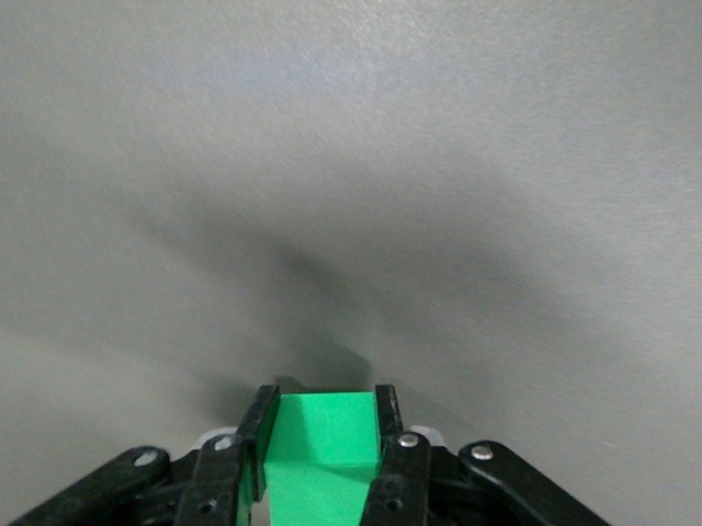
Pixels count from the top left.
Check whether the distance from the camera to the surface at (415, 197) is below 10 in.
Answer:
Yes
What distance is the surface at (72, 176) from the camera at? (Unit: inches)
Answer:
Roughly 5.6 in
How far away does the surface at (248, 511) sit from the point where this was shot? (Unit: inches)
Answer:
Roughly 4.7 in
